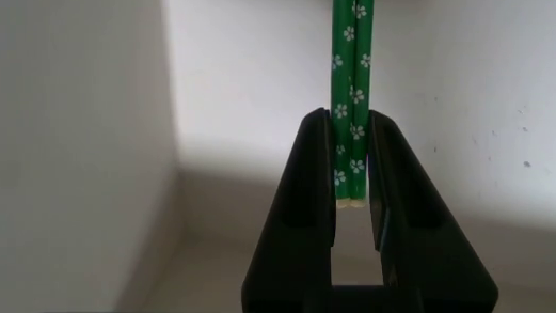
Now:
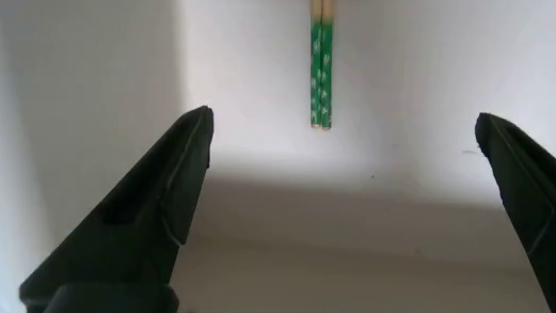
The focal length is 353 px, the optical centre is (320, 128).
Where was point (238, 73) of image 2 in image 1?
[228, 37]
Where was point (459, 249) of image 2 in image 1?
[499, 267]
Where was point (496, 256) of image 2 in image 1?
[544, 279]
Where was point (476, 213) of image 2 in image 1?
[529, 230]
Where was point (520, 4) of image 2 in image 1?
out of view
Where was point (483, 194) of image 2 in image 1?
[544, 211]
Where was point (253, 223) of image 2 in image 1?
[248, 223]
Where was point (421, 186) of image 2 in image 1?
[464, 196]
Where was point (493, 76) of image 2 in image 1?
out of view
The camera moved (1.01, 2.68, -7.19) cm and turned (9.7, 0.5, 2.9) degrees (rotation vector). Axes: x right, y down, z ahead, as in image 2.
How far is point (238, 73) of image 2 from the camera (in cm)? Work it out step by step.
Match in image 1: (228, 37)
Lens distortion: small
Corrected for the turn = (228, 37) rotated by (-9.7, -0.5, -2.9) degrees = (224, 103)
Disparity in y = 103 − 73 = 30 px
Pixels from centre = 103 − 128 = -25 px
Depth = (focal length × move down − pixels from centre × move ahead) / disparity = (353 × 2.68 − (-25) × (-7.19)) / 30 = (946.04 − 179.75) / 30 = 766.29 / 30 = 25.5 cm
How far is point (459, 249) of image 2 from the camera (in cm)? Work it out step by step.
Match in image 1: (499, 267)
Lens distortion: small
Corrected for the turn = (499, 267) rotated by (-9.7, -0.5, -2.9) degrees = (519, 330)
Disparity in y = 330 − 249 = 81 px
Pixels from centre = 330 − 128 = 202 px
Depth = (focal length × move down − pixels from centre × move ahead) / disparity = (353 × 2.68 − 202 × (-7.19)) / 81 = (946.04 − (-1452.38)) / 81 = 2398.42 / 81 = 29.6 cm
